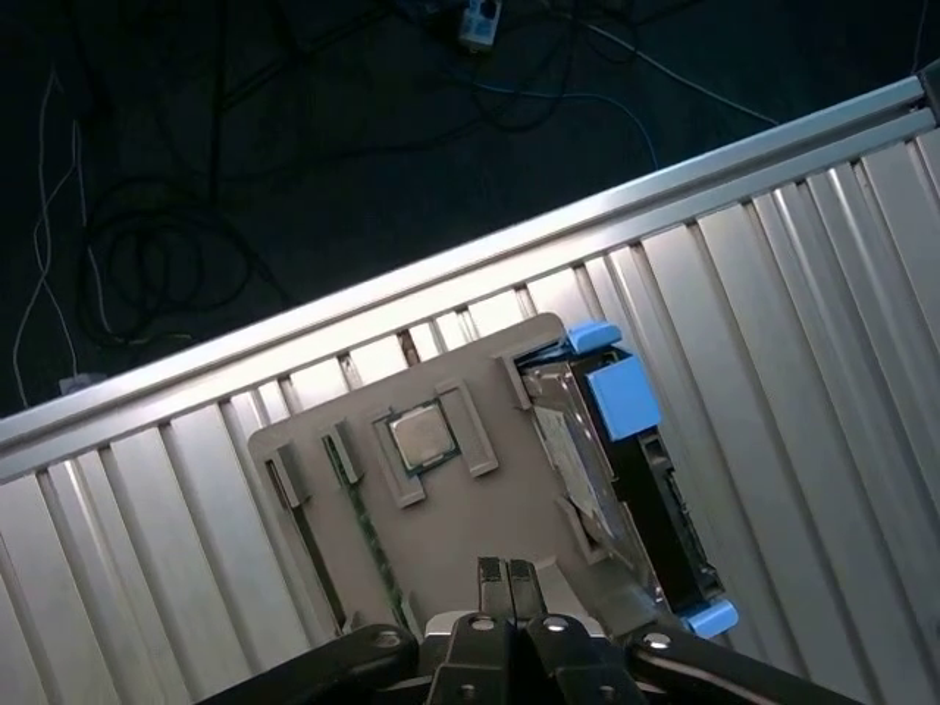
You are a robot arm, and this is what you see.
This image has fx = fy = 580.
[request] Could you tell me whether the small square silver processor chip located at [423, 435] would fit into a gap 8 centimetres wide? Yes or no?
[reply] Yes
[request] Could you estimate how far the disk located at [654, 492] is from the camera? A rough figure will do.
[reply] Roughly 21 centimetres
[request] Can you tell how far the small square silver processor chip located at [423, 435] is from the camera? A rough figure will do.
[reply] Roughly 35 centimetres
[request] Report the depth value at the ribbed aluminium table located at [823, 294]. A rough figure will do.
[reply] Roughly 38 centimetres
